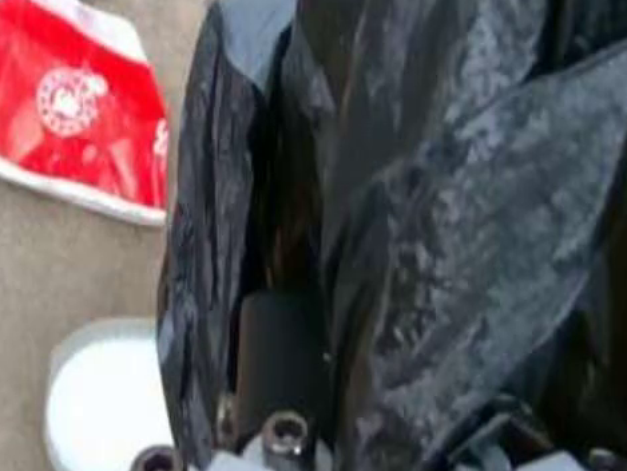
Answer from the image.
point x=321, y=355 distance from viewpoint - 11 cm.
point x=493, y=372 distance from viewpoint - 9 cm.
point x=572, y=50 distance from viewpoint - 9 cm.
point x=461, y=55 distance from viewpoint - 8 cm.
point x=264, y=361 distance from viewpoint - 11 cm.
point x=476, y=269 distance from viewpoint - 9 cm.
